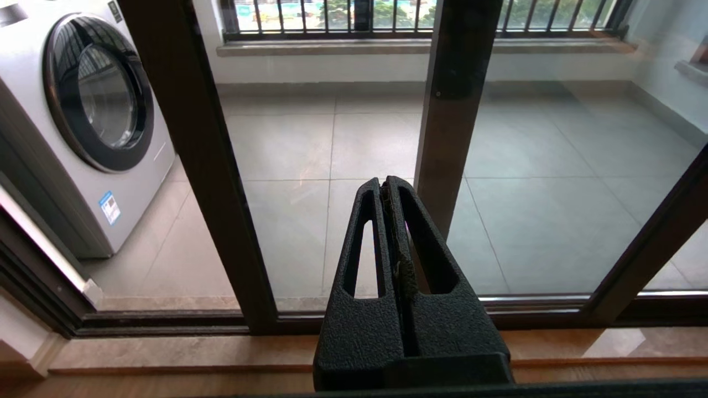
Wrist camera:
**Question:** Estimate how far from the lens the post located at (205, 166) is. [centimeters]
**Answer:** roughly 60.1 cm

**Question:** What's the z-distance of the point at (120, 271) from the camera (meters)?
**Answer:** roughly 1.282 m

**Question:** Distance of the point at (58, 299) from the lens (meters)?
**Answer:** roughly 0.927 m

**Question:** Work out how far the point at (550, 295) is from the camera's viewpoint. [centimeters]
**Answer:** roughly 90.6 cm

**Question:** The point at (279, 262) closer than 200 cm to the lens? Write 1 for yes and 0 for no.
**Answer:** 1

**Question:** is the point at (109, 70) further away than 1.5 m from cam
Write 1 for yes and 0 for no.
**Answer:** 0

